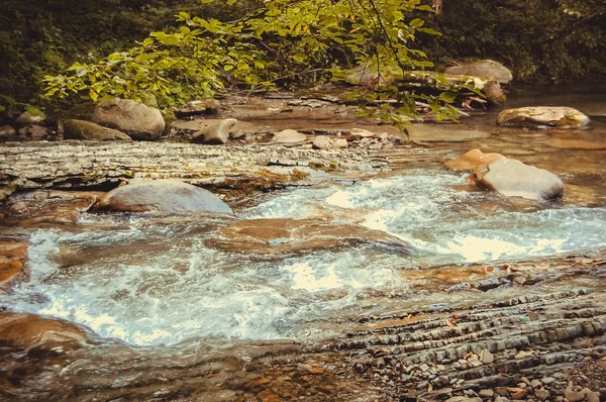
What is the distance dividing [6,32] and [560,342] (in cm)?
1510

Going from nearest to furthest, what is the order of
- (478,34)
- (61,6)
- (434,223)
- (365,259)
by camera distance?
(365,259), (434,223), (61,6), (478,34)

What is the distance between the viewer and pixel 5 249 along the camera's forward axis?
471cm

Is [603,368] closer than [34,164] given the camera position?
Yes

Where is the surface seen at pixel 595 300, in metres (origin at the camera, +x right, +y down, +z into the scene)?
(2.13, 0.72, 3.47)

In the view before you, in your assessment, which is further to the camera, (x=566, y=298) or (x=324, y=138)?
(x=324, y=138)

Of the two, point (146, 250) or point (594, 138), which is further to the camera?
point (594, 138)

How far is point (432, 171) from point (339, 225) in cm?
367

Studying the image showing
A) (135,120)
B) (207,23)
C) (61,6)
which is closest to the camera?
(207,23)

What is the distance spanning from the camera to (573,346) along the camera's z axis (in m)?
2.88

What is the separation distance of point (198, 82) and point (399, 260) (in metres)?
11.6

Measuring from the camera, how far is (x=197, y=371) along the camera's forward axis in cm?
307

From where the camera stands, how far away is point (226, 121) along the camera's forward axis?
1069 cm

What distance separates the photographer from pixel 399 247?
205 inches

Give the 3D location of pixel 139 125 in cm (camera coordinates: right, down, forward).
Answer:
(-355, -164, 1038)

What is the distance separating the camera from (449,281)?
14.1 feet

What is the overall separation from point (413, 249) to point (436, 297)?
1.30 m

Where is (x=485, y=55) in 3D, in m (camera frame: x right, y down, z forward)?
(7.66, -6.13, 20.03)

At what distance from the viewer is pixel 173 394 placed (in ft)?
9.22

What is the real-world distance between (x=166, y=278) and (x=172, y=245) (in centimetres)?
80

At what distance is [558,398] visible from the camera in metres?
2.42

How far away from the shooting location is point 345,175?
8.23 m

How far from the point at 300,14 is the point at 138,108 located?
902 centimetres
